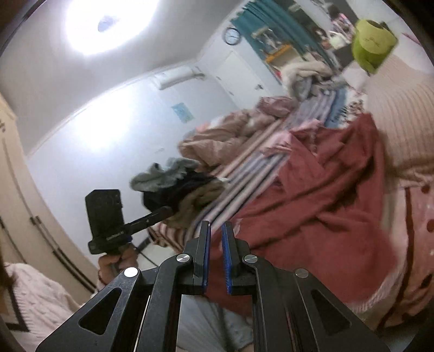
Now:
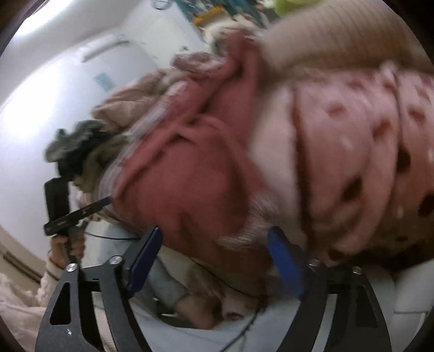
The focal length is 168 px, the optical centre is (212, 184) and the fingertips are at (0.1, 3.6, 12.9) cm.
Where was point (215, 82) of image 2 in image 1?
[354, 174]
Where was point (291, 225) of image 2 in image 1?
[391, 298]
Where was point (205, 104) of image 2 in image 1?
[344, 194]
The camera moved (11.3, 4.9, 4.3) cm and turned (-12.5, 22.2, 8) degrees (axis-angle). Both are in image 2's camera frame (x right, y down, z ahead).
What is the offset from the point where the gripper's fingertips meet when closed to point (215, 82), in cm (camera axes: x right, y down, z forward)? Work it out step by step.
Same point in image 1: (354, 174)
Lens distortion: too large to triangulate
Depth by eye ≈ 19.5 cm
Right of the camera ≈ 0.4 cm
Down from the camera ≈ -13.7 cm
Offset = (right, down, depth) - fingertips = (0.4, -13.7, 19.5) - (0.1, 3.6, 12.9) = (0.3, -17.3, 6.6) cm
If I closed now, would that point be between the fingertips? no
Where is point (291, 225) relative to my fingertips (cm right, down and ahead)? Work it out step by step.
Same point in image 1: (391, 298)
Lens distortion: too large to triangulate
Depth by eye ≈ 11.3 cm
Right of the camera ≈ 5.9 cm
Down from the camera ≈ 3.1 cm
Offset = (right, down, depth) - fingertips = (5.9, 3.1, 11.3) - (0.1, 3.6, 12.9) = (5.8, -0.5, -1.6) cm
If I closed now, would that point be between the fingertips? no
